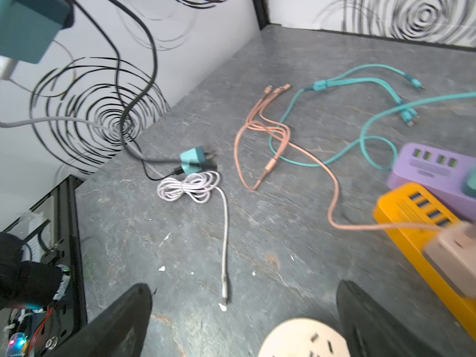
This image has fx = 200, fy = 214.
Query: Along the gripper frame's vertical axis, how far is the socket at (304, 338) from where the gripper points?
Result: Down 0.121m.
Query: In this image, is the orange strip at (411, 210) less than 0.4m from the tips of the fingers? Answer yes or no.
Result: Yes.
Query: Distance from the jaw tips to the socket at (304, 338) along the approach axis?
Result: 0.040m.
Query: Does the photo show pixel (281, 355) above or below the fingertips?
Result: Below.
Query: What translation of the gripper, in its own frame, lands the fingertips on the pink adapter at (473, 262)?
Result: Right 0.160m, down 0.024m and forward 0.034m.
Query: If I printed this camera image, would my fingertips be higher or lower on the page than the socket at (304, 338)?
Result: Higher.
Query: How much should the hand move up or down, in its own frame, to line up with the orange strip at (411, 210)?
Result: Down 0.034m.
